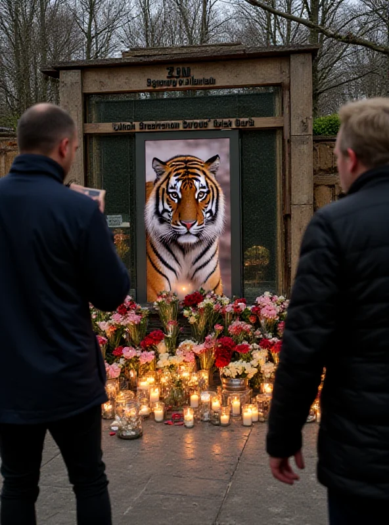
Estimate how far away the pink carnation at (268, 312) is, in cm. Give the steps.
Edge pixels: (259, 312), (277, 312)
Actual size ≈ 18.2 cm
Apparent size = 277 − 259 = 18 px
Focal length ≈ 600 px
Distance from the camera = focal length × actual size / apparent size = 600 × 18.2 / 18 = 606.7 cm
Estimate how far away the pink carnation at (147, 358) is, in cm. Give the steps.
Edge pixels: (138, 357), (155, 357)
Actual size ≈ 15.4 cm
Apparent size = 155 − 138 = 17 px
Distance from the camera = focal length × actual size / apparent size = 600 × 15.4 / 17 = 543.5 cm
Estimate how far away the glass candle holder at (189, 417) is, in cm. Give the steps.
Edge pixels: (188, 406), (189, 428)
Actual size ≈ 17.7 cm
Apparent size = √((189 − 188)² + (428 − 406)²) = 22 px
Distance from the camera = focal length × actual size / apparent size = 600 × 17.7 / 22 = 482.7 cm
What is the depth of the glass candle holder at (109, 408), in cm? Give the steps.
Edge pixels: (108, 400), (109, 419)
Actual size ≈ 17.2 cm
Apparent size = √((109 − 108)² + (419 − 400)²) = 19 px
Distance from the camera = focal length × actual size / apparent size = 600 × 17.2 / 19 = 543.2 cm
